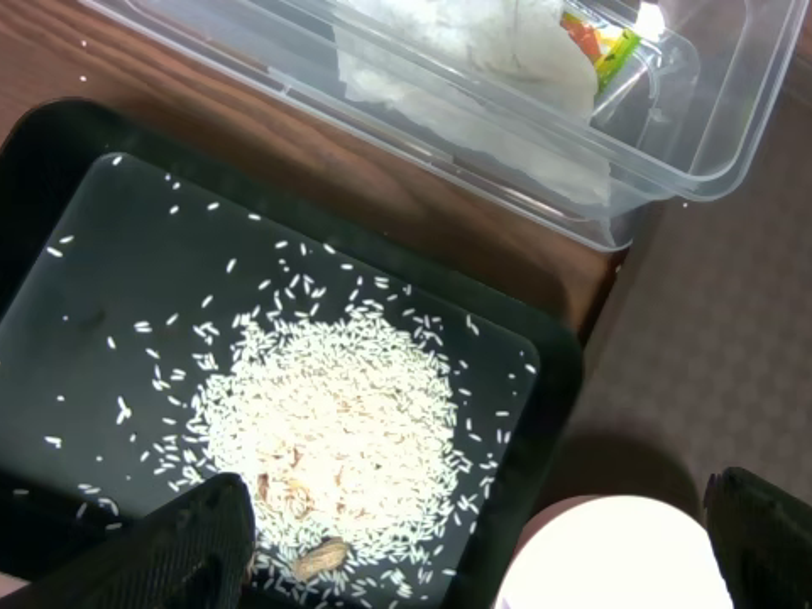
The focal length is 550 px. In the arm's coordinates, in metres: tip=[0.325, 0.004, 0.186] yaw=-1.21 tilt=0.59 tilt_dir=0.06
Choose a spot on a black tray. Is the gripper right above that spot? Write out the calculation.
Black tray: at (19, 533)
Where the gripper would land: (399, 409)
Error right in the picture: about -0.168 m
Error up in the picture: about -0.055 m
Picture right, in the arm's axes = (cos(yaw), sin(yaw)) = (cos(-1.21), sin(-1.21)) = (0.353, -0.936)
Picture up, in the arm's axes = (-sin(yaw), cos(yaw)) = (0.936, 0.353)
Move = error right * picture right + error up * picture up = -0.168 * (0.353, -0.936) + (-0.055) * (0.936, 0.353) = (-0.111, 0.138) m
Target = tip + move = (0.325, 0.004) + (-0.111, 0.138) = (0.214, 0.142) m
Length of the move = sqrt((-0.111)^2 + 0.138^2) = 0.177 m
Lined up (within 0.02 m)? 0.177 >= 0.02, so no
